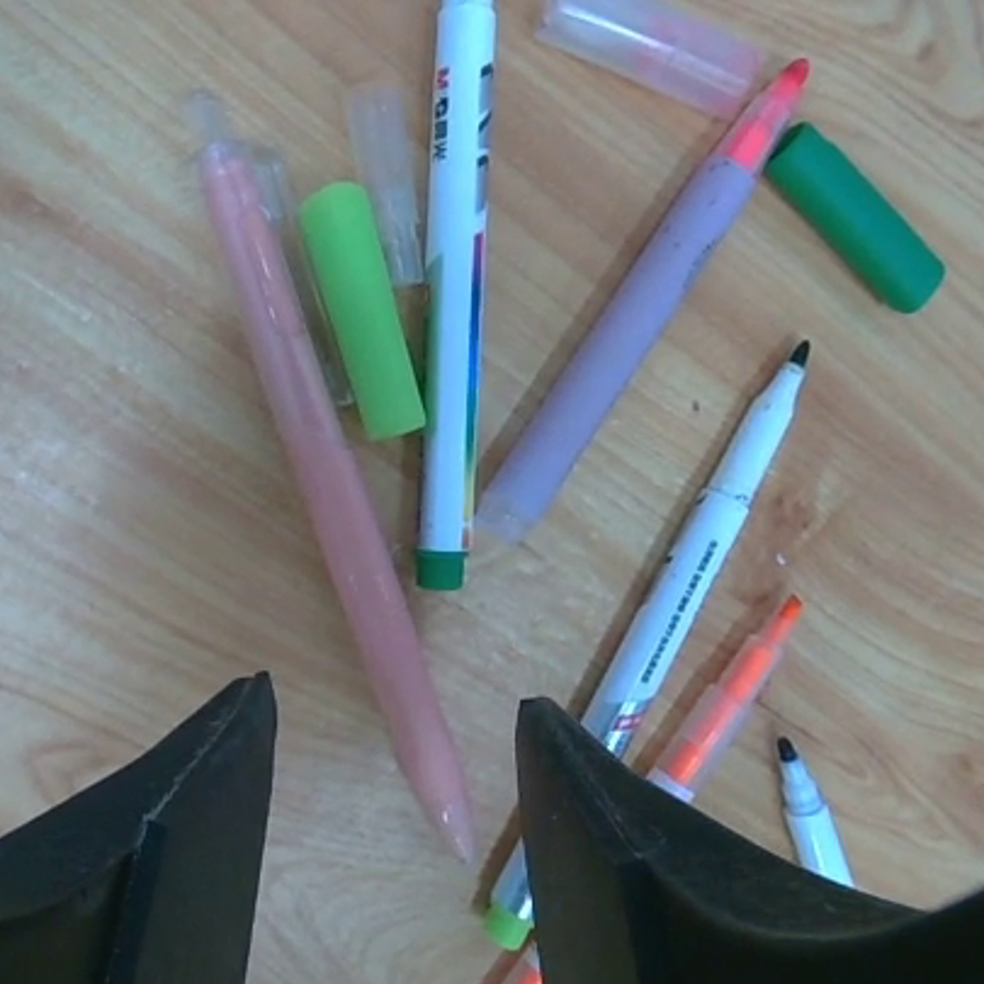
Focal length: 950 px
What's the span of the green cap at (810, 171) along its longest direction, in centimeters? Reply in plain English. The physical length of the green cap at (810, 171) comes to roughly 4.2cm.
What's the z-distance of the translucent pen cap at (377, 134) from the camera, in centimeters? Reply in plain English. Looking through the camera, the translucent pen cap at (377, 134) is about 16.4cm away.
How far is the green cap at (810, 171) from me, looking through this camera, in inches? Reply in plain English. Along the camera's viewing axis, the green cap at (810, 171) is 6.9in out.
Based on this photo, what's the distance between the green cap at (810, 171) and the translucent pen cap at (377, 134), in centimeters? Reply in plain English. The green cap at (810, 171) and the translucent pen cap at (377, 134) sit about 8.1cm from each other.
